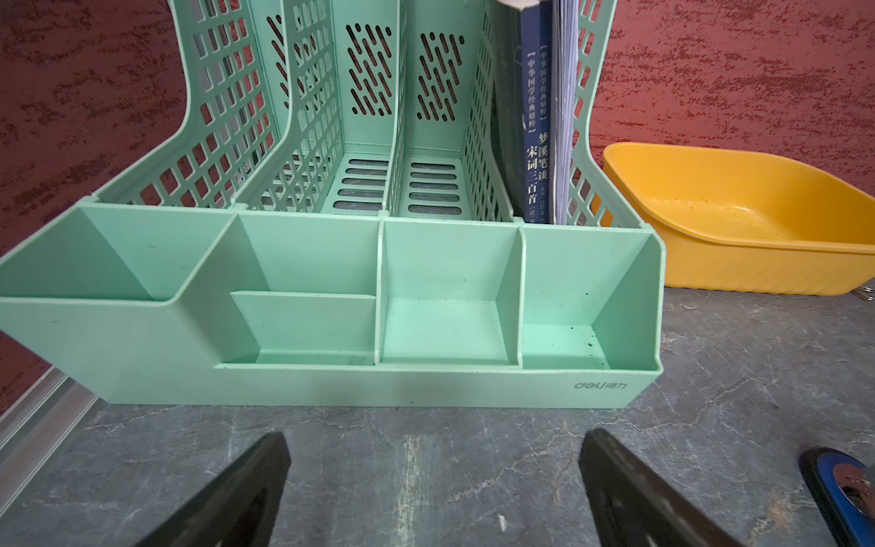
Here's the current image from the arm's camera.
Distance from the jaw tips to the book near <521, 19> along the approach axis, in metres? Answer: 0.092
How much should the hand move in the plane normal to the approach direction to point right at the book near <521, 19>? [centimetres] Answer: 3.5 right, 11.7 up
